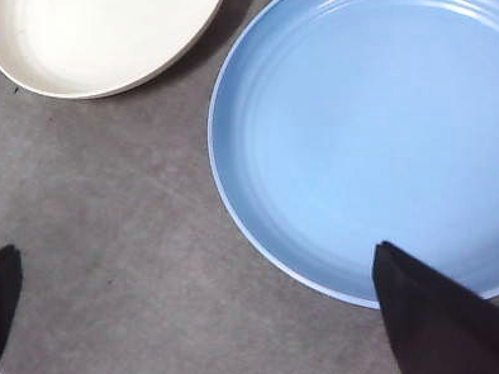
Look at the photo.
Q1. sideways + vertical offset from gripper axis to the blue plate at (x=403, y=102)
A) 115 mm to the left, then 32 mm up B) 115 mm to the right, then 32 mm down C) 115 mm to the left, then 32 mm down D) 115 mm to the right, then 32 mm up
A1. B) 115 mm to the right, then 32 mm down

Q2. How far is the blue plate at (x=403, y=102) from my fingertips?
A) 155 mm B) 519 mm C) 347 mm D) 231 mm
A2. D) 231 mm

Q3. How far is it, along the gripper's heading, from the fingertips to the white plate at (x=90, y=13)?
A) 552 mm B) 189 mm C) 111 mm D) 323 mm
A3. D) 323 mm

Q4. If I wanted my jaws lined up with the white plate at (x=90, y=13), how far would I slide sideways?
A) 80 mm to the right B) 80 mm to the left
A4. B) 80 mm to the left

